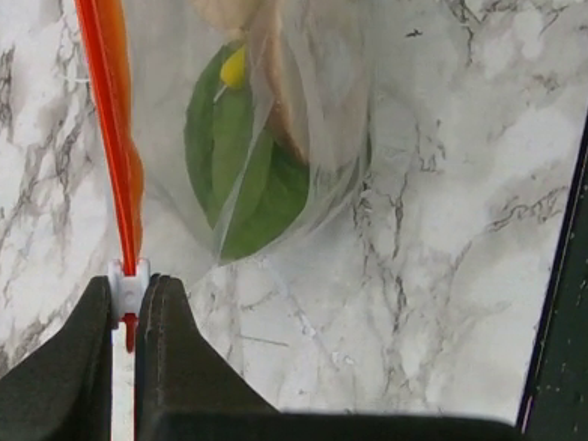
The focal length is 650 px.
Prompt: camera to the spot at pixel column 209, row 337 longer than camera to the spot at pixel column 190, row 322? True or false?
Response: True.

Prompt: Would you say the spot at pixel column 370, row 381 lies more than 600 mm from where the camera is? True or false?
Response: False.

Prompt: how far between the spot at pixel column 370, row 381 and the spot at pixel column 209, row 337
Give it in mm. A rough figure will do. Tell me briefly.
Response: Approximately 97 mm.

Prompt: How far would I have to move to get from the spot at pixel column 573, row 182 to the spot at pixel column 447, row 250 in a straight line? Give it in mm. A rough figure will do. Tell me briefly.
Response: About 69 mm.

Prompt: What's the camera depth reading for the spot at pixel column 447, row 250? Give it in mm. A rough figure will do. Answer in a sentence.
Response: It's 372 mm away.

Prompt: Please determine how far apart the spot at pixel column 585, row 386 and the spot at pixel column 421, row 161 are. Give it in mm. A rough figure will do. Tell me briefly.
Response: About 137 mm.

